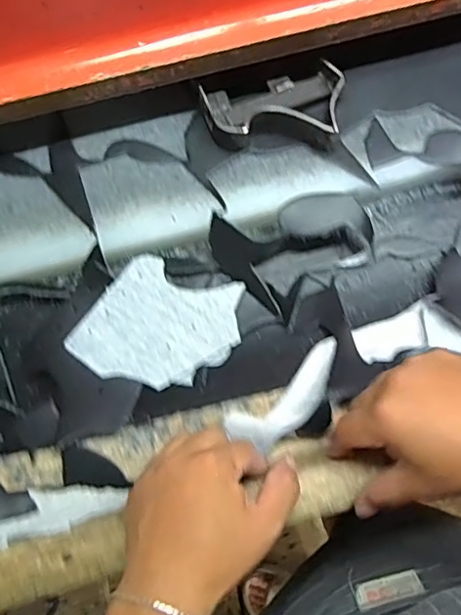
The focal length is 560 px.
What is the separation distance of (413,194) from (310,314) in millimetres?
147

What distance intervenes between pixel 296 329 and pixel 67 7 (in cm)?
28.2

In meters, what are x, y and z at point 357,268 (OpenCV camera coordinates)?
(0.109, -0.034, 0.474)

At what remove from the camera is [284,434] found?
0.41 metres

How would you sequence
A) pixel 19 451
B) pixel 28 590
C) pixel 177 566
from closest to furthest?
pixel 177 566, pixel 28 590, pixel 19 451

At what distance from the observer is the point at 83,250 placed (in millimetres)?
449

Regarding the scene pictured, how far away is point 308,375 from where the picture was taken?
0.43 meters

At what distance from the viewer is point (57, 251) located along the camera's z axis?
45.0 centimetres

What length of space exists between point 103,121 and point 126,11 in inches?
4.14

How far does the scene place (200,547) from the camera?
31.7 cm

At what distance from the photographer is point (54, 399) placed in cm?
43.8

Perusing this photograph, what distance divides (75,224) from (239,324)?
0.509ft

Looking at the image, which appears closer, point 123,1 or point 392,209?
point 123,1

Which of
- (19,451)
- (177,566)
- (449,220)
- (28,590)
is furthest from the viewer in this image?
(449,220)

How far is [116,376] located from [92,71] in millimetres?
230

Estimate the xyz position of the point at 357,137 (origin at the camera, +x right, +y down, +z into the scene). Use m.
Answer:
(0.108, -0.143, 0.465)

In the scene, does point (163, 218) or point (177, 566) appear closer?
point (177, 566)

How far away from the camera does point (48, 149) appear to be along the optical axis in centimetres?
47.1

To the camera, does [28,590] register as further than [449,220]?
No

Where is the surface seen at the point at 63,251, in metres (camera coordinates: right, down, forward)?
(-0.133, -0.045, 0.450)

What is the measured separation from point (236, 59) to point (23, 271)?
23.7 centimetres

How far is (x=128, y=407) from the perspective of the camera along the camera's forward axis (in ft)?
1.43

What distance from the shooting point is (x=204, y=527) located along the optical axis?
32.2 centimetres
